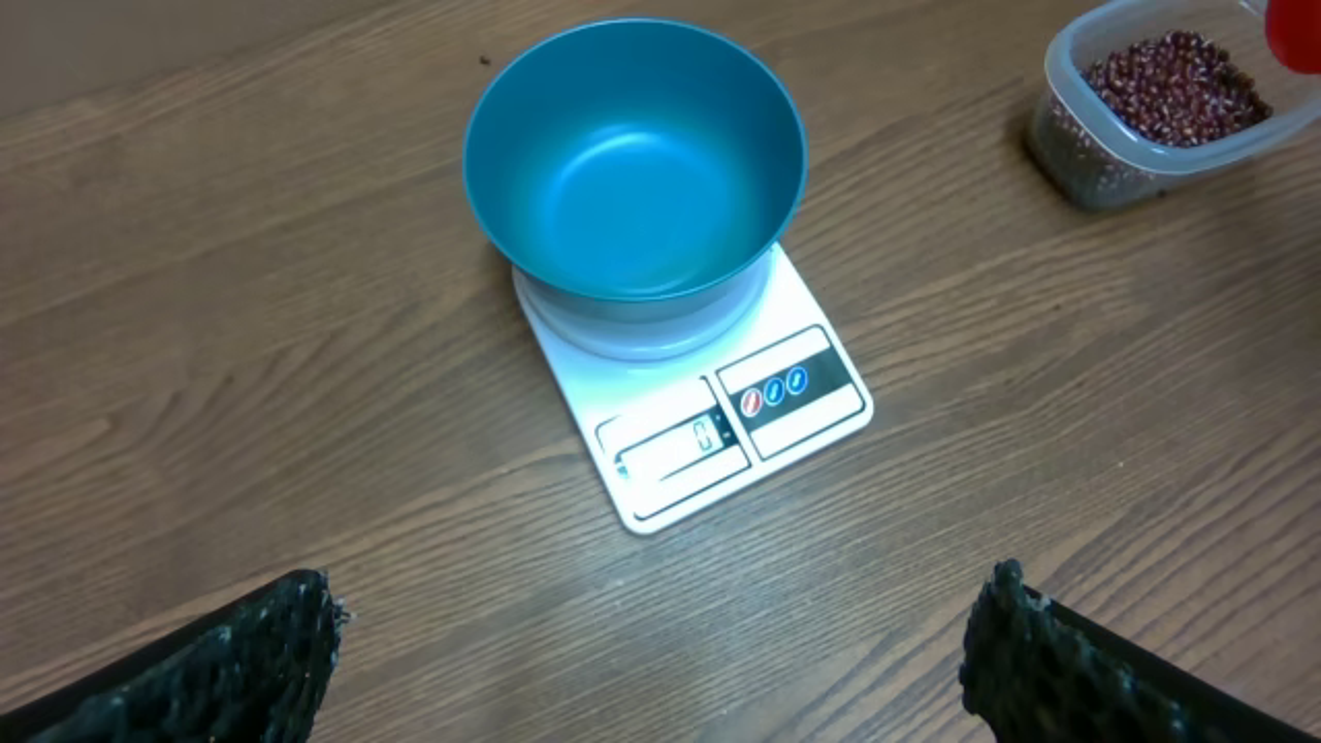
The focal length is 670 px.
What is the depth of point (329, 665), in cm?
9.7
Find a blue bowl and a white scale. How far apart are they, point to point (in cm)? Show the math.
Blue bowl: at (634, 145), depth ≈ 39.7 cm
White scale: at (713, 393), depth ≈ 36.6 cm
Gap across the image ≈ 15.2 cm
Depth gap = 39.7 − 36.6 = 3.1 cm
Straight-line distance = √(gap across the image² + depth gap²) = √(15.2² + 3.1²) = 15.5 cm
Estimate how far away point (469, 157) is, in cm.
32.2
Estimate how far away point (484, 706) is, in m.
0.327
